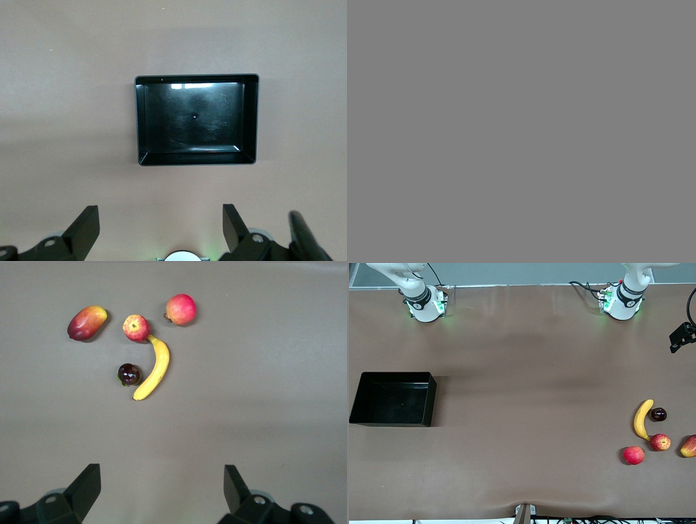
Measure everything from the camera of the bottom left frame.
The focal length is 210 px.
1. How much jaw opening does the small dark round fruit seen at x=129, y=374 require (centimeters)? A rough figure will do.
6 cm
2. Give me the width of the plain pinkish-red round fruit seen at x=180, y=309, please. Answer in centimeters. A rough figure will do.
8 cm
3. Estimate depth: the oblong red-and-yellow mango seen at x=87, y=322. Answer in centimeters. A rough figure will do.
56 cm
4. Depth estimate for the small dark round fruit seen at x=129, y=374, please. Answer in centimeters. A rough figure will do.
57 cm
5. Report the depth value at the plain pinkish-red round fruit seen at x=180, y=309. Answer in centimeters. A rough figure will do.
53 cm
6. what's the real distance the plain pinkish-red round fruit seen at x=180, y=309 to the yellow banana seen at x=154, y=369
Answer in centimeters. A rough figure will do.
17 cm
